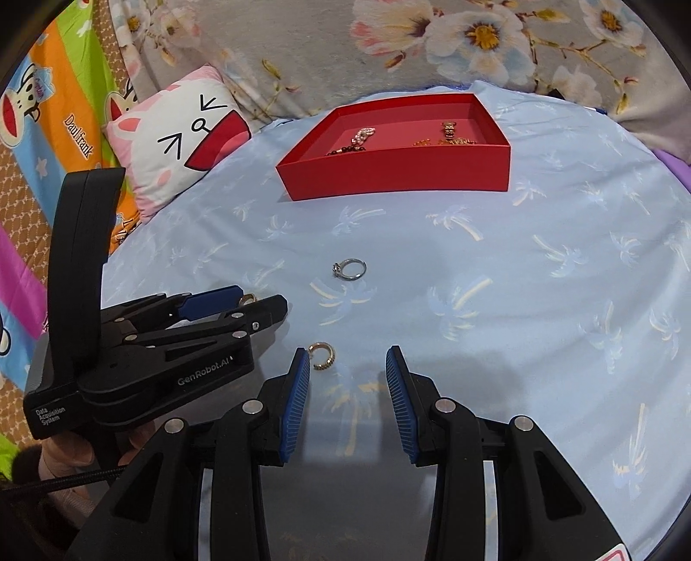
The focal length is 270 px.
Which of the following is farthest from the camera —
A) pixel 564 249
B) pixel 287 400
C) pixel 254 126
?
pixel 254 126

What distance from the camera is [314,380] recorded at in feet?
0.491

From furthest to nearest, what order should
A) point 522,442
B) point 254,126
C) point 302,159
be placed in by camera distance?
point 254,126 → point 302,159 → point 522,442

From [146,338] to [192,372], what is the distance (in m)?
0.031

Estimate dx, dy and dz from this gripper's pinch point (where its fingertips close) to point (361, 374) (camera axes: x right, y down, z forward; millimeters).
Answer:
(7, 11, 16)

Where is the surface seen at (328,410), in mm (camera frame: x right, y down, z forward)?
(-11, 66, 136)

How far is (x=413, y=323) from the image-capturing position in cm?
15.7

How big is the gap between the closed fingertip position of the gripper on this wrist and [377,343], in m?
0.031

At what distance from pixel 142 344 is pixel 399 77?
0.621 meters

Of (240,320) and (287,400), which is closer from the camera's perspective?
(287,400)

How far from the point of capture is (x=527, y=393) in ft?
0.355

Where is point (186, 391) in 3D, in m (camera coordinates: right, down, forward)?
(-0.065, 0.041, 0.088)

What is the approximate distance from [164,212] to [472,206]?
1.901 feet

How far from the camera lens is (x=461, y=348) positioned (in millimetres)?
138

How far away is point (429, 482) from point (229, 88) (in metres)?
0.866

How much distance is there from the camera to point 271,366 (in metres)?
0.164

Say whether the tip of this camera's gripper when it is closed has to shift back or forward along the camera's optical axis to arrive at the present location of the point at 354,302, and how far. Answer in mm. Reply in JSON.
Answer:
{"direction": "forward", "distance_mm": 50}

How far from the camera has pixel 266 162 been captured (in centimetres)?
42.4

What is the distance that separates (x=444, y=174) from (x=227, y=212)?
11.08 inches

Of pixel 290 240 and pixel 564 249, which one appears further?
pixel 290 240

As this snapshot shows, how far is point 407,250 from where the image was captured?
19.7cm

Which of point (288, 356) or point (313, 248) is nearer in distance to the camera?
point (288, 356)

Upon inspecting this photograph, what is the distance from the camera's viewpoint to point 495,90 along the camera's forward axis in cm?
33.3

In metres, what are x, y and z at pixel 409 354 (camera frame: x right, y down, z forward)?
(0.035, 0.036, 0.145)

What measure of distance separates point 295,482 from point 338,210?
0.233 m

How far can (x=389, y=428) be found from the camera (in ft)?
0.397

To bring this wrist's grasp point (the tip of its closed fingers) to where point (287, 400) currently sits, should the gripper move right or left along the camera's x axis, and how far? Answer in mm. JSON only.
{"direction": "left", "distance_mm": 21}
